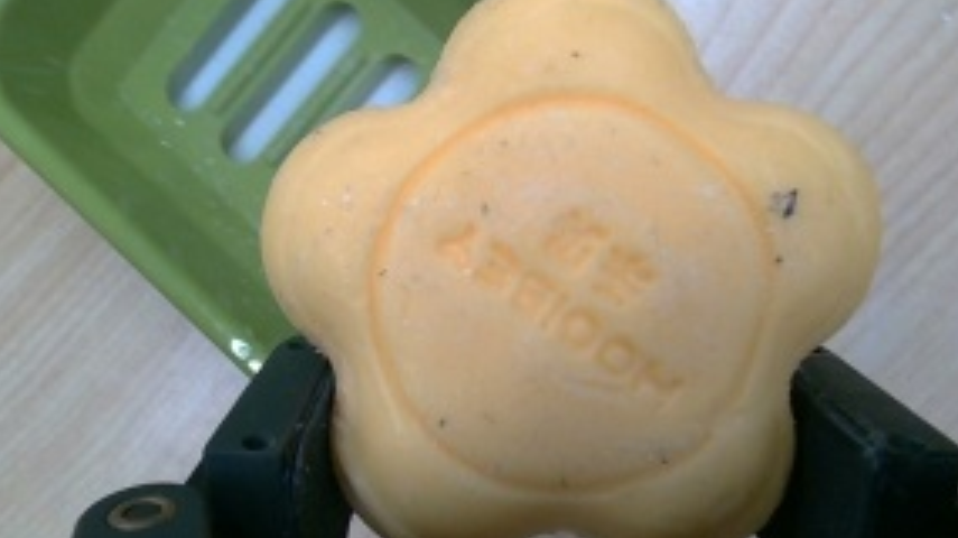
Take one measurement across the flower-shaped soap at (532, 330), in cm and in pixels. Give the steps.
True size ≈ 4.9 cm
Opposite edges: (377, 530), (718, 93)
Size in the image = sqrt((718 - 377)^2 + (530 - 93)^2) = 554 px
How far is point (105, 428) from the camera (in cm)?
18.3
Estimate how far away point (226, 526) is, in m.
0.068
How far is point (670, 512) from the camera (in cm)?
6.5
